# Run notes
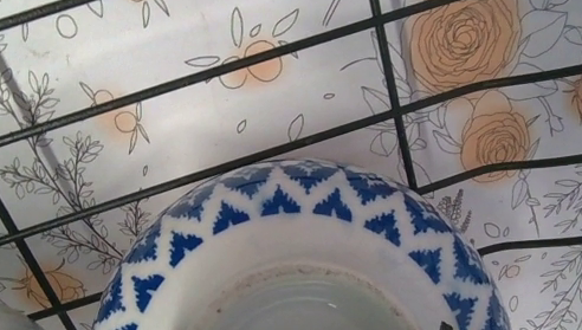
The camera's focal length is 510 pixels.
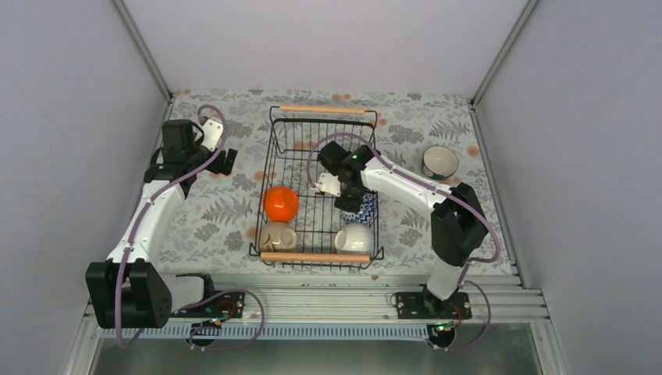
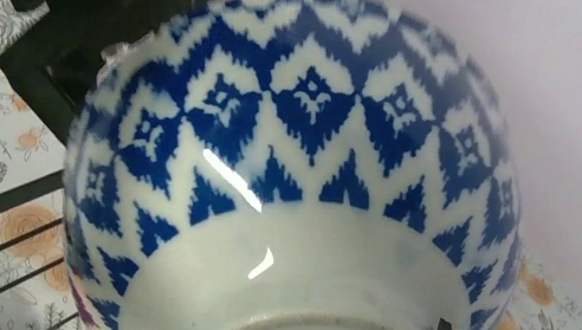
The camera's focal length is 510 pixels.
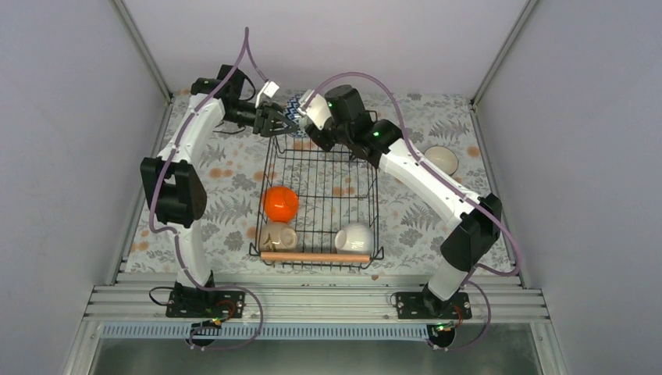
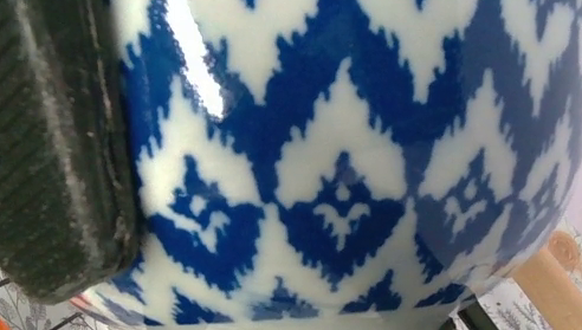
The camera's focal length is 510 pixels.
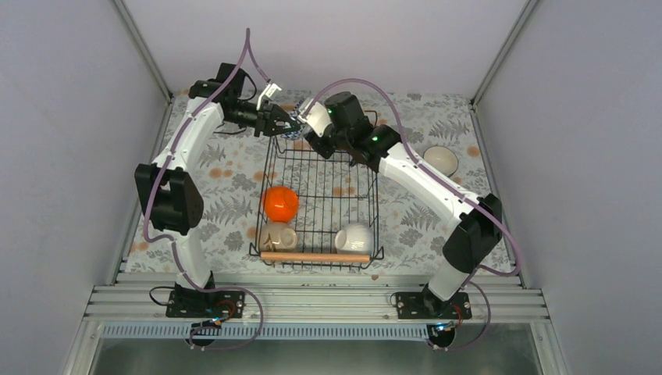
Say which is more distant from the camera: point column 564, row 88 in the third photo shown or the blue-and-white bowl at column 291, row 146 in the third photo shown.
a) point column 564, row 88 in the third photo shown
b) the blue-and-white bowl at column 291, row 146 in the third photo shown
a
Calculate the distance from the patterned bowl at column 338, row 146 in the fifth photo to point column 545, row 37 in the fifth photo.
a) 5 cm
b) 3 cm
b
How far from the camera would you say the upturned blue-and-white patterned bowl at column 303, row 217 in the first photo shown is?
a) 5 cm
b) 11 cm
b
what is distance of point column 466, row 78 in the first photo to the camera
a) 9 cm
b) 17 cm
b
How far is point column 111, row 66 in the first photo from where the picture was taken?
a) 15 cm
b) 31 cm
a
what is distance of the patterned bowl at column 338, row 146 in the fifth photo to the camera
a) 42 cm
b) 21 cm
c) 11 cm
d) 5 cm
d
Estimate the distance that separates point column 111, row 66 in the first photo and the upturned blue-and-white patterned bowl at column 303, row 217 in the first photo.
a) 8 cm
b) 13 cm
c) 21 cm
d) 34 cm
a
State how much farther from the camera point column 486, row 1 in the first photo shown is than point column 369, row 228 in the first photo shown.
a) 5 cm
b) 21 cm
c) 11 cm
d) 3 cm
a
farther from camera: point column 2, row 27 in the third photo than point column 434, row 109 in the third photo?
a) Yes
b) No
a
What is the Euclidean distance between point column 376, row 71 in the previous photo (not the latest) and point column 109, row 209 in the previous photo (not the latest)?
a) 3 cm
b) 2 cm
a
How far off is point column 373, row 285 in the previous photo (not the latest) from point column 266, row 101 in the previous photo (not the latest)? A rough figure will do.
3 cm
